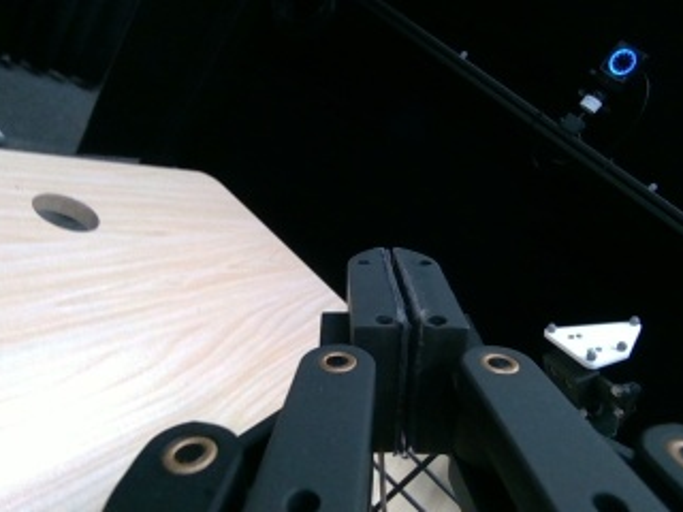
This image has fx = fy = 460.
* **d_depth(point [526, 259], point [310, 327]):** 778 mm
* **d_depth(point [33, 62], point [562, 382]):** 1651 mm
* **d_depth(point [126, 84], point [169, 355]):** 1032 mm
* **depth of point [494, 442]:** 60 mm
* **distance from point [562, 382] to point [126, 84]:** 1416 mm
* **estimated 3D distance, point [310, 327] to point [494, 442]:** 406 mm
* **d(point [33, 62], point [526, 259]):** 2157 mm
